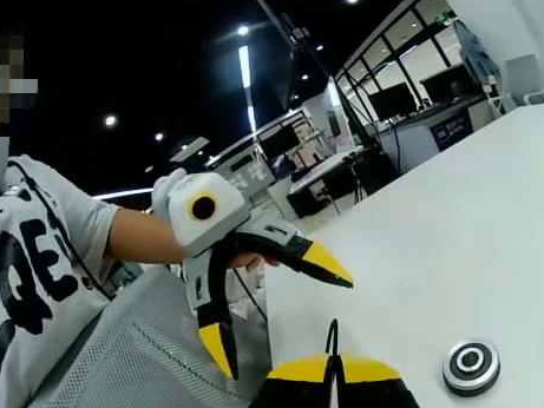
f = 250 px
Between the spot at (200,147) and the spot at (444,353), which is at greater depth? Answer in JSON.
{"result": "spot at (200,147)"}
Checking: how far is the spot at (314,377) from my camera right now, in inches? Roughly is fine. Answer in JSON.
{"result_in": 3}
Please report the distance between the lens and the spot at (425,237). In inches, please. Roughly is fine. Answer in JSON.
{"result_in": 12}
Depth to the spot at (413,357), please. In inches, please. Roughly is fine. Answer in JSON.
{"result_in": 6}
